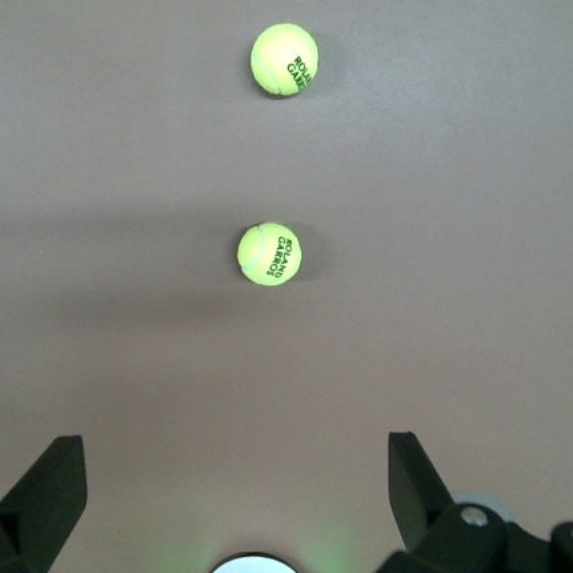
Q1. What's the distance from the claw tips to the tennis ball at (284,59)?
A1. approximately 41.8 cm

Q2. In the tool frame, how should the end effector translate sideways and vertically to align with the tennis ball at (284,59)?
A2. 2.7 cm right and 20.9 cm up

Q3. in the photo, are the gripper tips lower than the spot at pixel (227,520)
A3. no

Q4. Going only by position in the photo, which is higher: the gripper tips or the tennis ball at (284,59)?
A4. the tennis ball at (284,59)

